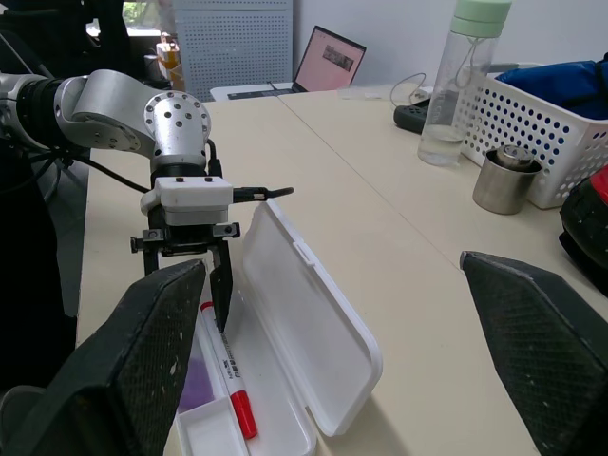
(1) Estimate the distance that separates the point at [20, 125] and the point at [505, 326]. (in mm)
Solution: 395 mm
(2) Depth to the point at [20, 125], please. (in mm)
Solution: 325 mm
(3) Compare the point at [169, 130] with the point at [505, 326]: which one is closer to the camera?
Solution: the point at [505, 326]
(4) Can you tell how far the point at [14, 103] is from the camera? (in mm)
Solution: 320 mm
